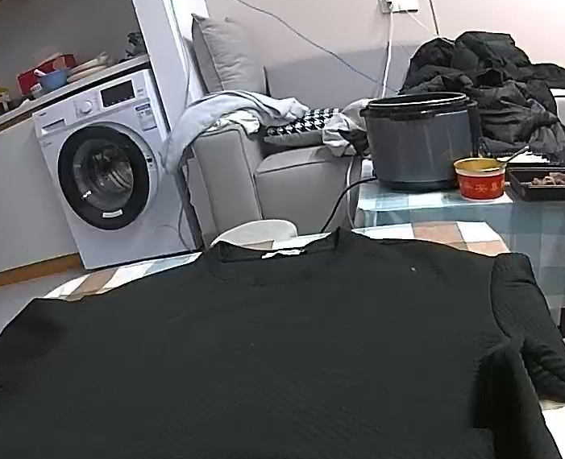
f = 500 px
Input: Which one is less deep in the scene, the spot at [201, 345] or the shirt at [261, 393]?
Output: The shirt at [261, 393]
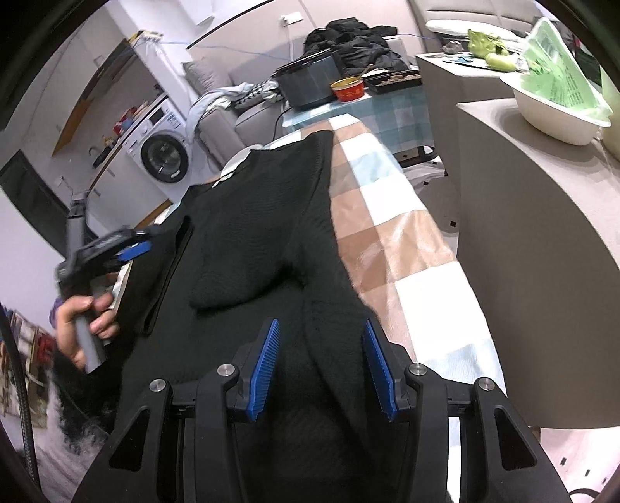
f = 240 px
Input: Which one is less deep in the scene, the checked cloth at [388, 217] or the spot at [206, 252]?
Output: The checked cloth at [388, 217]
